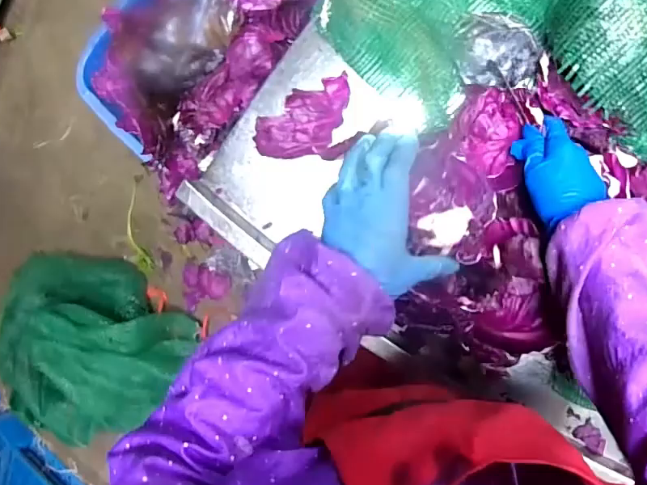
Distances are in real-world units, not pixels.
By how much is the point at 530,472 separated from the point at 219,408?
8.26 inches

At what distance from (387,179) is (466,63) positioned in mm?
182

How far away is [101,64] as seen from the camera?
786 millimetres

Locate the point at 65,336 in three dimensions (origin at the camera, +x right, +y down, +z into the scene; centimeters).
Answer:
(-69.1, 27.0, 117.9)

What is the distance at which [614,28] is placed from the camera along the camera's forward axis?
1.193 ft

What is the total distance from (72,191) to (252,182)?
113.0cm

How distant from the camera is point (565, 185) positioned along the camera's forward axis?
38.9cm

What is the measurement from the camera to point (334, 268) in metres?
0.36

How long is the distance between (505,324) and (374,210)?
0.21m

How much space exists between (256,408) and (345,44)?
35.8 cm

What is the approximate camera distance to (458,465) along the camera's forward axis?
0.24 m

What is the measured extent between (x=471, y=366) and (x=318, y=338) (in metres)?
0.22

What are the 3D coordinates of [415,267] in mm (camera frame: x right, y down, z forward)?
(73, 21, 397)

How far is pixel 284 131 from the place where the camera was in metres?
0.53

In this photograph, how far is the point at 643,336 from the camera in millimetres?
300

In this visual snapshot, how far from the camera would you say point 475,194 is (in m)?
0.41

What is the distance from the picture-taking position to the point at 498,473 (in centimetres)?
27.0

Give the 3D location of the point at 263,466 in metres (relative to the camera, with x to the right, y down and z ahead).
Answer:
(-0.044, 0.143, 0.295)
